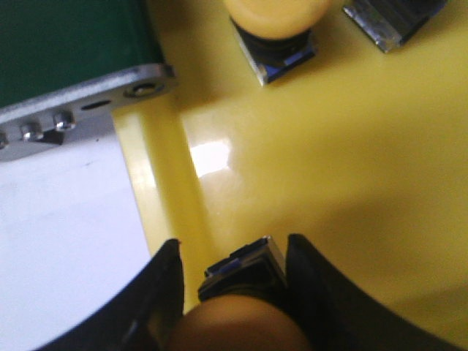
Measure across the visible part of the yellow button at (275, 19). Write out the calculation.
Actual size ≈ 2.8 cm
Opposite edges: (233, 19), (319, 19)
Apparent size = 319 - 233 = 86 px
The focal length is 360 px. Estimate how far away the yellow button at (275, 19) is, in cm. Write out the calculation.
Distance from the camera = focal length * actual size / apparent size = 360 * 2.8 / 86 = 11.7 cm
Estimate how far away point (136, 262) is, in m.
0.201
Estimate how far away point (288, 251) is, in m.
0.109
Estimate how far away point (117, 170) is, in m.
0.203
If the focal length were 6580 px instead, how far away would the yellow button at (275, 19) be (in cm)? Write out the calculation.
Distance from the camera = focal length * actual size / apparent size = 6580 * 2.8 / 86 = 214.2 cm
